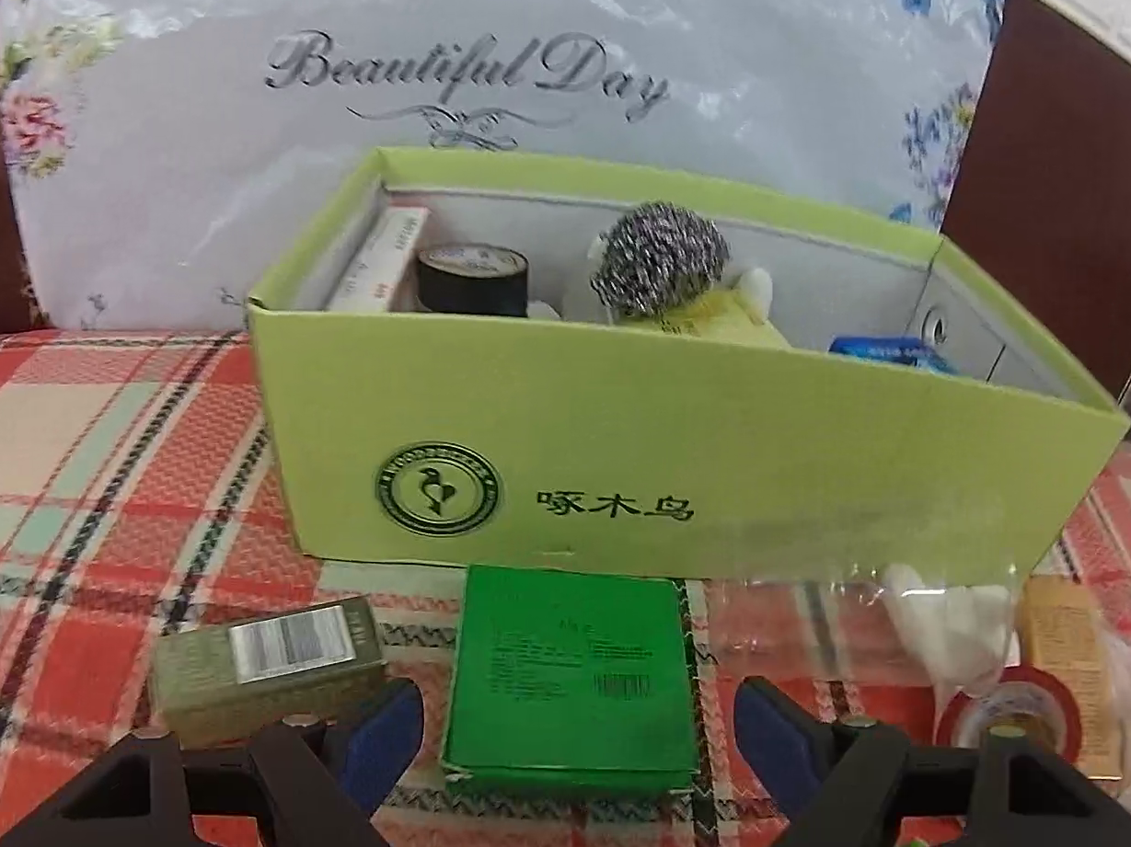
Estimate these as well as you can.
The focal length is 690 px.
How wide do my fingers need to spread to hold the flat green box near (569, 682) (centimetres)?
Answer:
6.2cm
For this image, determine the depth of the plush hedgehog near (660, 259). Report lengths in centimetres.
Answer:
23.3cm
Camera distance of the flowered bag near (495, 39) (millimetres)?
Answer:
229mm
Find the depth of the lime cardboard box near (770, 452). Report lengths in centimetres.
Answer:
18.2cm
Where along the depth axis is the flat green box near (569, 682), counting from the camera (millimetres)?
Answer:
167mm
